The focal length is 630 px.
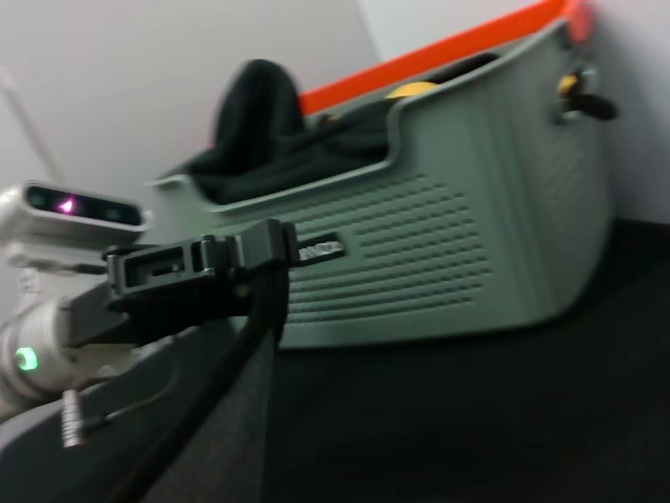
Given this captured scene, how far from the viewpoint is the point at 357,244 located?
1.561 feet

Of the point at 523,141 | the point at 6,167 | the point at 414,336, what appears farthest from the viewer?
the point at 6,167

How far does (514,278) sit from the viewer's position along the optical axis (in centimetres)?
44.9

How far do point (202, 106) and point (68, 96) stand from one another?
5.38 inches

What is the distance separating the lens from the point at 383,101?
458 mm

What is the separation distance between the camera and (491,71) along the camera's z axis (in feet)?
1.262

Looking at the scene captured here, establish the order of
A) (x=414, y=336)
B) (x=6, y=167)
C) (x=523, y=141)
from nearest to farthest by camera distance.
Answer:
(x=523, y=141), (x=414, y=336), (x=6, y=167)

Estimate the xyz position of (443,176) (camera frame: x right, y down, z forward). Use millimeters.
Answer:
(67, -51, 421)

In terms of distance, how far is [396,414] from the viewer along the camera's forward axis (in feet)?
1.440

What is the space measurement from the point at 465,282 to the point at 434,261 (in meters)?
0.027

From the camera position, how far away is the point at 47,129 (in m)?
0.654

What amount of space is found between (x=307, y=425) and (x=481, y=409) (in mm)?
132

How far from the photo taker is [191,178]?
1.701ft

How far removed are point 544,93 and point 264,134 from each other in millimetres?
223

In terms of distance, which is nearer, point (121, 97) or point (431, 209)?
point (431, 209)

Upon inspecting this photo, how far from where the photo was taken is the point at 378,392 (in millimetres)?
472

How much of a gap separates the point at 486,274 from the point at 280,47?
424 mm

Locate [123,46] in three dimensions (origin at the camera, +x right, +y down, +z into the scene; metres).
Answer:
(-0.230, -0.217, 0.671)

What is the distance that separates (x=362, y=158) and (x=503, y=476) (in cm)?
22.0

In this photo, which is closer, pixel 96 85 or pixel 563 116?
pixel 563 116

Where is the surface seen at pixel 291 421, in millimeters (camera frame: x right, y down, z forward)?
(-38, 128, 482)

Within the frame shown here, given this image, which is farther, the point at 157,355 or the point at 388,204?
the point at 157,355

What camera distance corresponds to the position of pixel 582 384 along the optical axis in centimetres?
39.2
